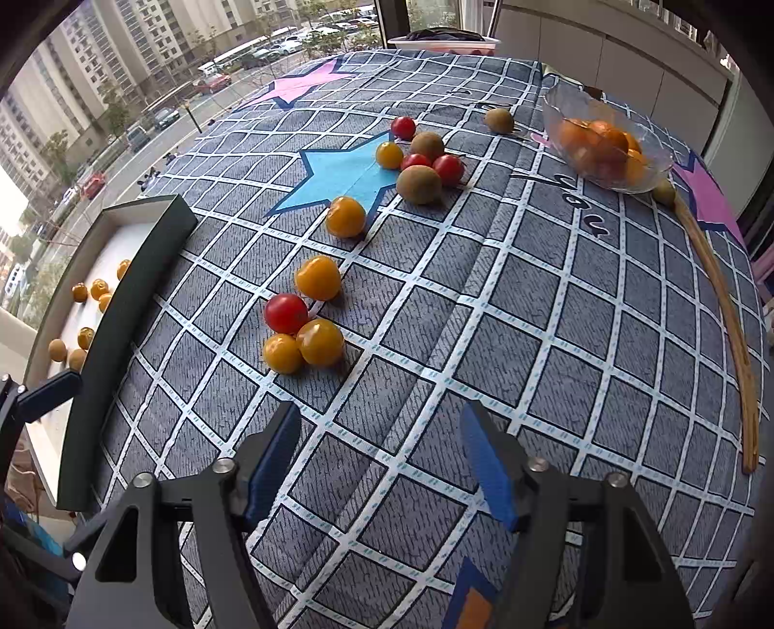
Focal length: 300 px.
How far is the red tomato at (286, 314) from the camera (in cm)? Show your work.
True span ≈ 2.0 cm
Endpoints: (286, 293), (286, 333)
Apparent span = 333 - 293 = 40 px
Distance from the camera = focal length · true span / apparent span = 300 · 2.0 / 40 = 15.0 cm
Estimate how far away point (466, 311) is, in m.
0.144
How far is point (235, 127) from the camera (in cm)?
30.8
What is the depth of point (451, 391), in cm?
13.0
